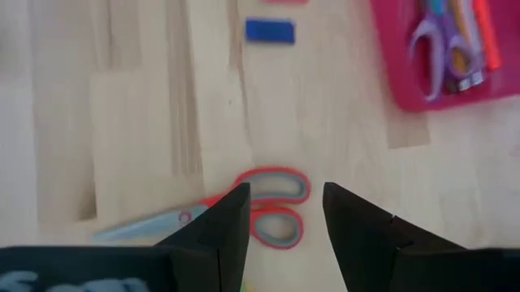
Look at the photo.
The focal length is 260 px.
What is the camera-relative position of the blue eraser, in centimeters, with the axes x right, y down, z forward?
(0.4, -11.4, 25.6)
